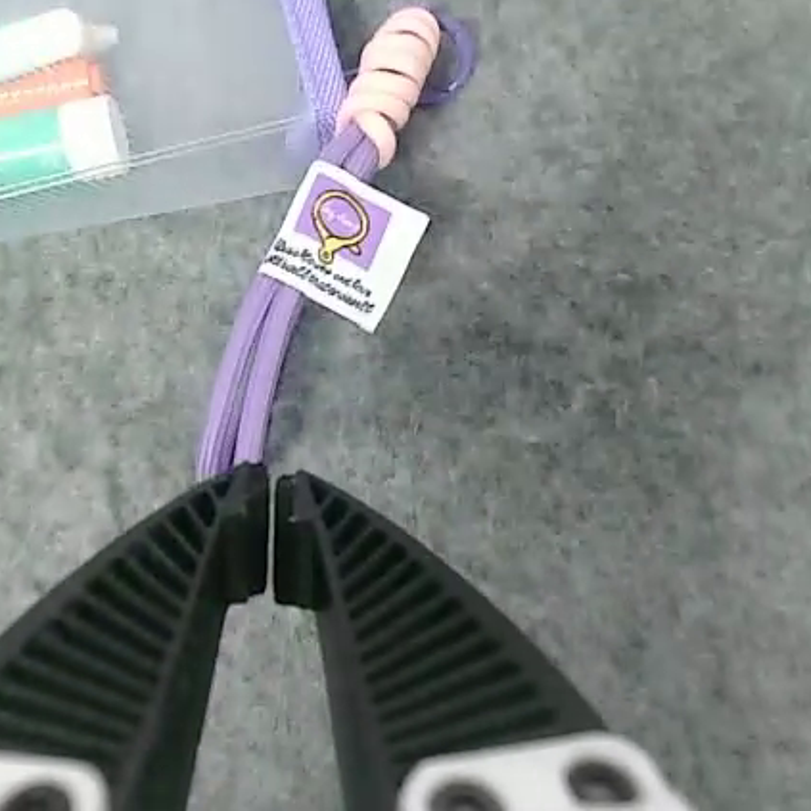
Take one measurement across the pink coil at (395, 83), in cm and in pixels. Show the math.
Actual size ≈ 1.7 cm
Endpoints: (359, 69), (421, 94)
Size in the image = √((421 − 359)² + (94 − 69)²) = 67 px
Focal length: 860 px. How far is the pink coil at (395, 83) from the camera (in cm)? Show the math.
Depth = focal length × actual size / size in the image = 860 × 1.7 / 67 = 21.8 cm
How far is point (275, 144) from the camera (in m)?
0.240
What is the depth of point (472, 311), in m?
0.227
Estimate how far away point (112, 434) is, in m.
0.226
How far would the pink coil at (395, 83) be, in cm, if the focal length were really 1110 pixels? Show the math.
Depth = focal length × actual size / size in the image = 1110 × 1.7 / 67 = 28.2 cm
